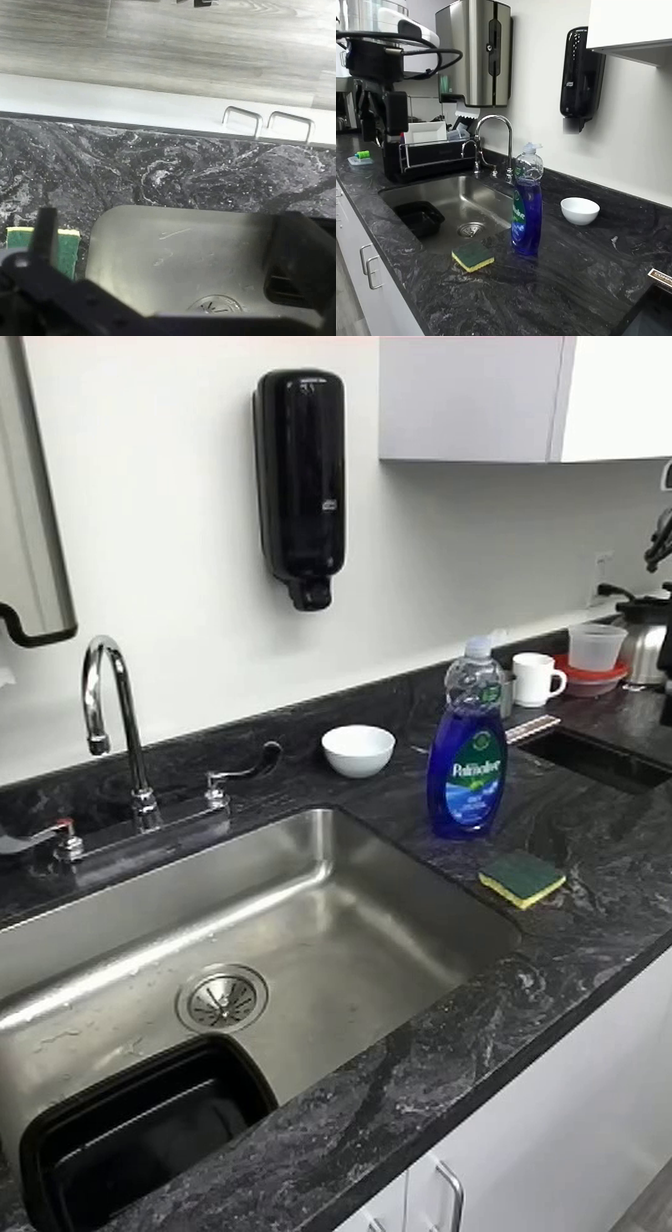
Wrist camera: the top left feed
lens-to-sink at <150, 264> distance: 67cm.
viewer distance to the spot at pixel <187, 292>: 71cm.
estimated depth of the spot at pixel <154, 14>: 126cm.
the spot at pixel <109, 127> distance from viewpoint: 43cm.
